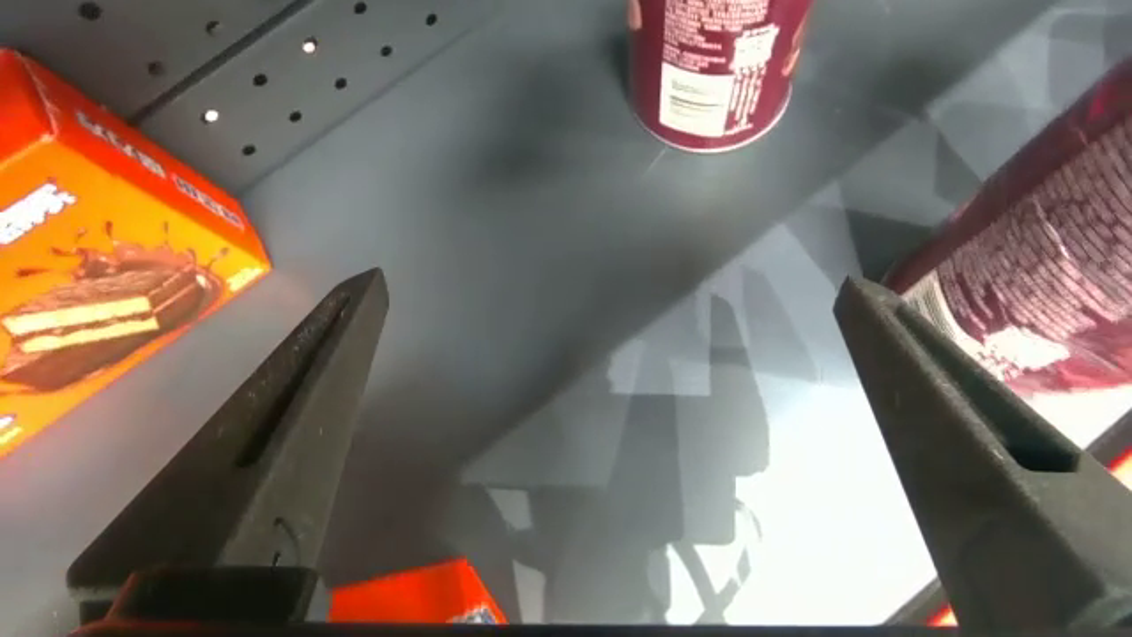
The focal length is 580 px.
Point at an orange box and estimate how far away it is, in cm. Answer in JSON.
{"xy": [131, 248], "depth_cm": 19.2}
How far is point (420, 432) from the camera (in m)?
0.212
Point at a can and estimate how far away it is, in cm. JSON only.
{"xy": [713, 59], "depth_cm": 17.6}
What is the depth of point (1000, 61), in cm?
23.4
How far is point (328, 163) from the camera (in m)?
0.255
